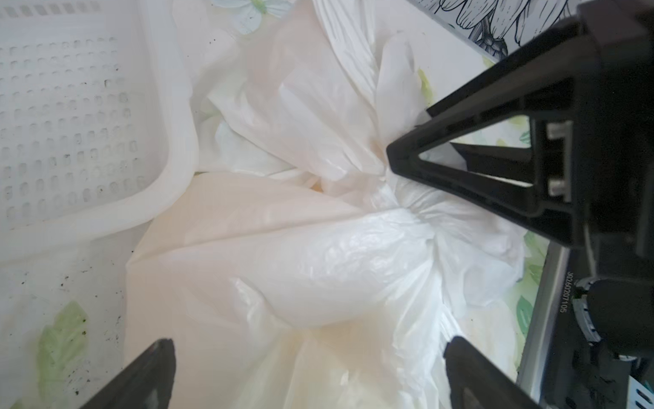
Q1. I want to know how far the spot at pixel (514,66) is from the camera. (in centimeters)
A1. About 11.6 cm from the camera.

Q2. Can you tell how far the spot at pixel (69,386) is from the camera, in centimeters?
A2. Roughly 18.3 cm from the viewpoint.

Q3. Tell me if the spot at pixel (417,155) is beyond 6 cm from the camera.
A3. yes

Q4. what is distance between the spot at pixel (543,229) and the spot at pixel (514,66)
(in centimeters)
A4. That's roughly 6.1 cm.

